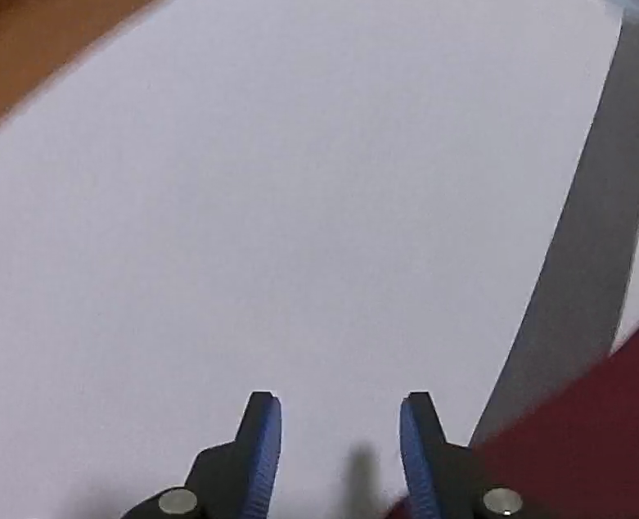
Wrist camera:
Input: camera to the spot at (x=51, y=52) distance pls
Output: Approx. 102.1 centimetres
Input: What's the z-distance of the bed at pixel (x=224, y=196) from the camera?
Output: Approx. 20.4 centimetres
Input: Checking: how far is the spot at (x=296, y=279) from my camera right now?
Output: Approx. 18.5 centimetres
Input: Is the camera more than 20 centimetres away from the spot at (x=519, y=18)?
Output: Yes
